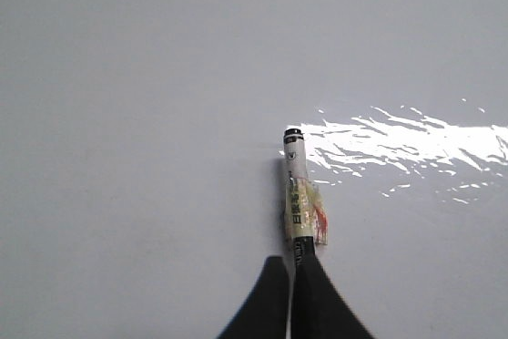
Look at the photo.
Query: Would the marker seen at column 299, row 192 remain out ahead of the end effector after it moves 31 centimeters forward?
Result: No.
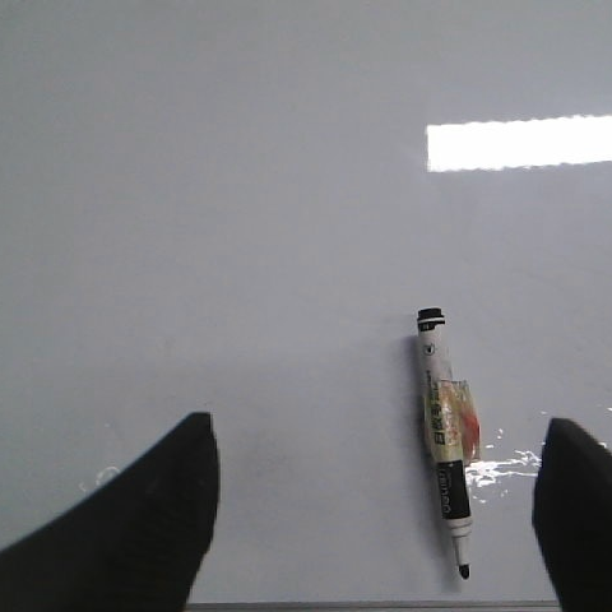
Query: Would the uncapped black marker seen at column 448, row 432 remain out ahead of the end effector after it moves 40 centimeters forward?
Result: No.
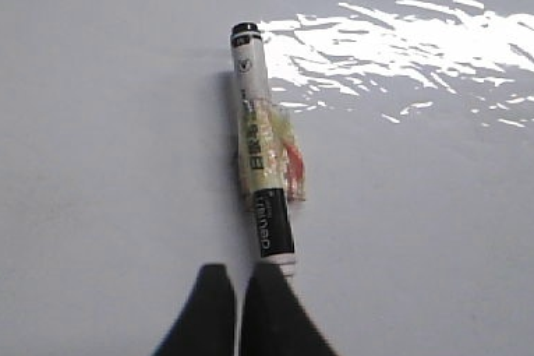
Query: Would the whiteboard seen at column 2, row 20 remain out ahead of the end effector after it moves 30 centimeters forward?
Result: No.
